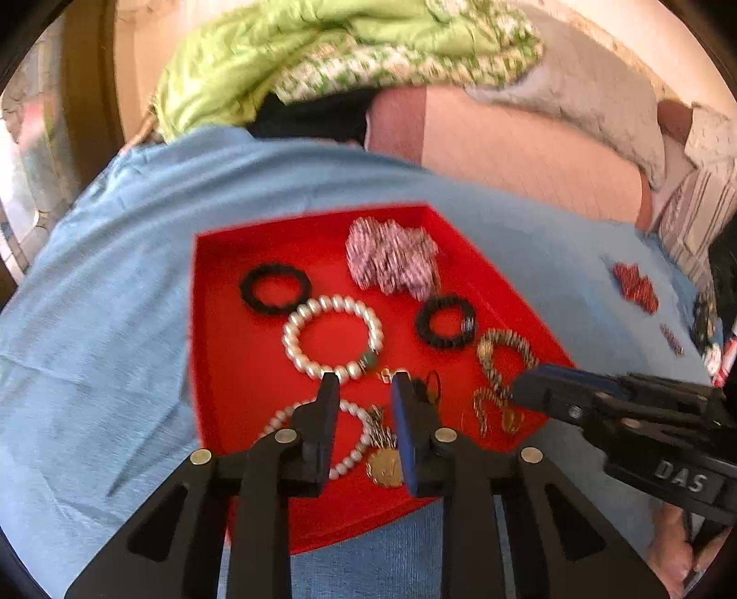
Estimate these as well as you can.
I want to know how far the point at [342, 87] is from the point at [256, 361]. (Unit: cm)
50.5
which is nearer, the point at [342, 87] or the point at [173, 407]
point at [173, 407]
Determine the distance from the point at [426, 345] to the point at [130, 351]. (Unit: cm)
22.9
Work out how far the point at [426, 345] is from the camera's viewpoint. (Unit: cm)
20.2
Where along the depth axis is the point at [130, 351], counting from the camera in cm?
16.0
